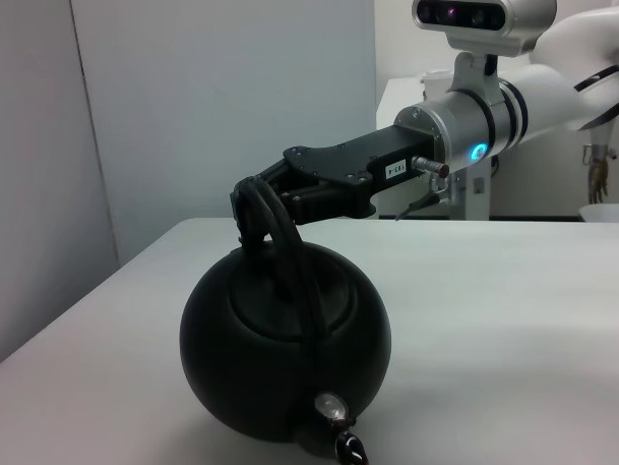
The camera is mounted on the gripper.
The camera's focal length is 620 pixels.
Where along the depth axis is the handle at <291, 266>, counting from the camera in millimeters? Leave out the unit. Answer: 319
How far is the teapot at <287, 341> from the handle at <291, 266> in millimeters? Leave out the unit. Answer: 44
Depth estimate for the point at <33, 428>, please. Measure in millimeters. Leave out the unit. Answer: 442
Quick check: how far is the point at <475, 73> from the point at <318, 290> in millimeters? Leave out the unit. Answer: 171
What is the distance between the camera and the teapot at <287, 341> in millimeters? Leave out the unit. Answer: 333
